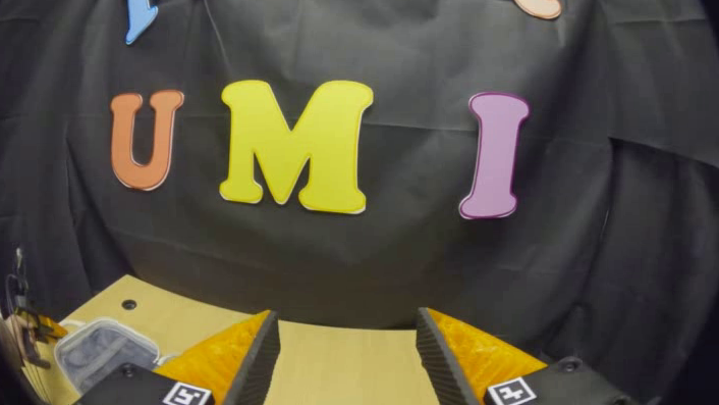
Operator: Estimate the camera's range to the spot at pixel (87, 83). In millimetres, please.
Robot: The spot at pixel (87, 83) sits about 754 millimetres away.
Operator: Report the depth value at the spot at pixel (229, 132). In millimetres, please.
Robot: I'd say 703 millimetres.
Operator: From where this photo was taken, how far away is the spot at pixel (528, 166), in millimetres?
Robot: 711 millimetres, roughly.
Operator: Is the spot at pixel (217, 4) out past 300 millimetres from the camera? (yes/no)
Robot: yes
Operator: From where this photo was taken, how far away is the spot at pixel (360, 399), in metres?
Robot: Looks like 0.58 metres.
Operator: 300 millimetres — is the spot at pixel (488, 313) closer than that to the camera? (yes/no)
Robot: no
